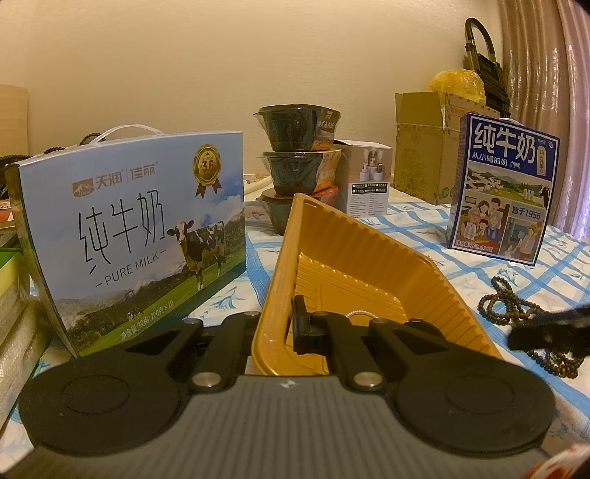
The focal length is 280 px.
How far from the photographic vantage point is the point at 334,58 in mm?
1093

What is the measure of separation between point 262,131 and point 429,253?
0.89 metres

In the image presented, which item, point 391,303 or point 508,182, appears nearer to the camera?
point 391,303

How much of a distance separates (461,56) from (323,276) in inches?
74.43

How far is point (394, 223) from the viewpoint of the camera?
0.64 m

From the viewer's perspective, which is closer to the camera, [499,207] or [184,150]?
[184,150]

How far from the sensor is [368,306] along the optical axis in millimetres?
297

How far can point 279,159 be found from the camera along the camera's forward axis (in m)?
0.51

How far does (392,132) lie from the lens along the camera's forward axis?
1.30 meters

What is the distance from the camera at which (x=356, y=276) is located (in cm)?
34.3

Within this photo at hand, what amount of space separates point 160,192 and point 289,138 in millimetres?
312

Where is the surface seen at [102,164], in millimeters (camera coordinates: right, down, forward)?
(-145, -53, 175)

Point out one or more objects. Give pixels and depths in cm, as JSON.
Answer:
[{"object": "yellow ribbed plastic tray", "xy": [354, 258], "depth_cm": 34.0}, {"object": "dark-blue milk box", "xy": [505, 188], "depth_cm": 41.4}, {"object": "open cardboard box", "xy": [420, 147], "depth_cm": 88.9}, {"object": "light-blue milk carton", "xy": [140, 228], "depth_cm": 22.4}, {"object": "small white box", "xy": [365, 181], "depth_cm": 63.2}]

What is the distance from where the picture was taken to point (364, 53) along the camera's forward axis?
111.7 centimetres

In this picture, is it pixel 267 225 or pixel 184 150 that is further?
pixel 267 225

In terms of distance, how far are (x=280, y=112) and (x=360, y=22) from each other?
109.4 centimetres

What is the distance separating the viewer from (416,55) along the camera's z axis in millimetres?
1183

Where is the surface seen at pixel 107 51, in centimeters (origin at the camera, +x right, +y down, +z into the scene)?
(-76.1, -76.7, 78.2)
